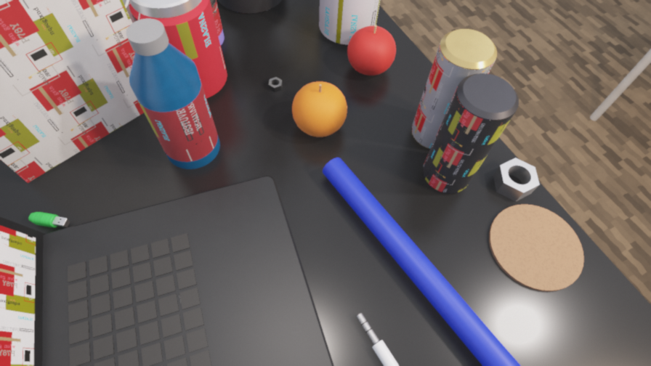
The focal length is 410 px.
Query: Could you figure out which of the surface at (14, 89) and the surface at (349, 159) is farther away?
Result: The surface at (349, 159).
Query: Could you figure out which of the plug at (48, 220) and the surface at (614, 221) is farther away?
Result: The surface at (614, 221).
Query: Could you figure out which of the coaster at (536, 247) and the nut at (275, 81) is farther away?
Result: The nut.
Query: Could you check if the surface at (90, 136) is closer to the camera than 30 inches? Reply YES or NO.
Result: YES.
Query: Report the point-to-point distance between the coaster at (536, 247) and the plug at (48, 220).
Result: 19.3 inches.
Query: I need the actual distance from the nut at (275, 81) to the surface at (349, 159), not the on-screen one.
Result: 5.7 inches.
